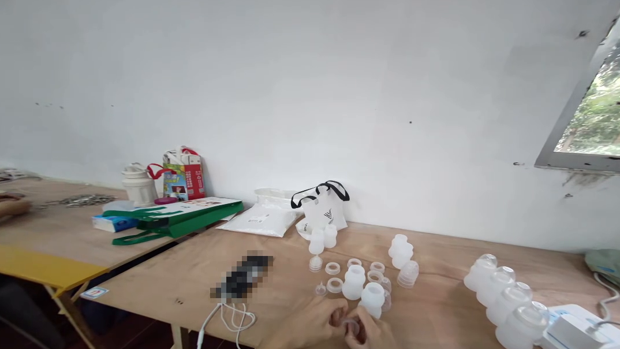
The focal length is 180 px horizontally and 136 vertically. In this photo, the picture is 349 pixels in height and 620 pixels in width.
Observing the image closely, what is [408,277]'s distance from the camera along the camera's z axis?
17.25 inches

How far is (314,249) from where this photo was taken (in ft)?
1.944

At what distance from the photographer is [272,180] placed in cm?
95.4

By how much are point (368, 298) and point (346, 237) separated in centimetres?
36.6

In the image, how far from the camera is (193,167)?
38.72 inches

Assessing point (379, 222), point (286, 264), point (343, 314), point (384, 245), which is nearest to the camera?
point (343, 314)

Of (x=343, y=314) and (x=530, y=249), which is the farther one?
(x=530, y=249)

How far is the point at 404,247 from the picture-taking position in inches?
20.16

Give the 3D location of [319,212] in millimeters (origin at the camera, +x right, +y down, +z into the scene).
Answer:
(32, 171, 613)

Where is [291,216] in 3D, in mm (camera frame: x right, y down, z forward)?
(-78, 239, 786)

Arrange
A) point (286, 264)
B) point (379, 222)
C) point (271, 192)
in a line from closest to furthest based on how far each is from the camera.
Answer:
point (286, 264) → point (379, 222) → point (271, 192)

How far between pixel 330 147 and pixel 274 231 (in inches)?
19.84

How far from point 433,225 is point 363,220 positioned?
30.8 cm

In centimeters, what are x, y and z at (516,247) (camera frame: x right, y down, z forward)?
(84.4, 39.4, 61.7)

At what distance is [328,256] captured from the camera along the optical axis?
0.576m

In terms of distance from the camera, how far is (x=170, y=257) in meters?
0.602

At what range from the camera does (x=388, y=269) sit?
50.7 centimetres

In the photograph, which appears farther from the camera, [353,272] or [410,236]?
[410,236]

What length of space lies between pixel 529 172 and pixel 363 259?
76.8cm

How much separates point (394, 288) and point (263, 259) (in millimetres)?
381

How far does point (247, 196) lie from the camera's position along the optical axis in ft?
3.395

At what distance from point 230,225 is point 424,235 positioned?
82.6cm
